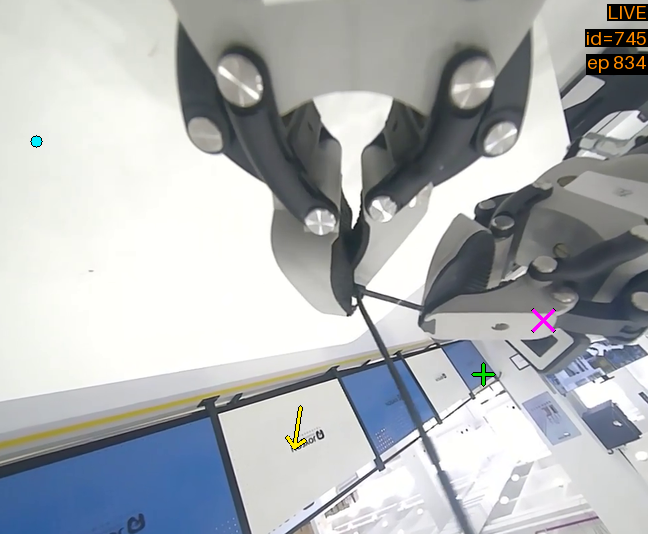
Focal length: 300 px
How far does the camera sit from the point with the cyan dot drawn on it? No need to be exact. about 18 centimeters
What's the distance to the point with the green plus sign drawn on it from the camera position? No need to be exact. about 415 centimeters
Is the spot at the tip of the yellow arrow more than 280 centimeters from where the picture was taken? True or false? false
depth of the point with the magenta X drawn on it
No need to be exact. about 11 centimeters
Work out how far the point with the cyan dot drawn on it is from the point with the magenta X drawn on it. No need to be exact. about 27 centimeters
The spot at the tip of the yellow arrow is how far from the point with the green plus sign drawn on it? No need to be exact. about 324 centimeters
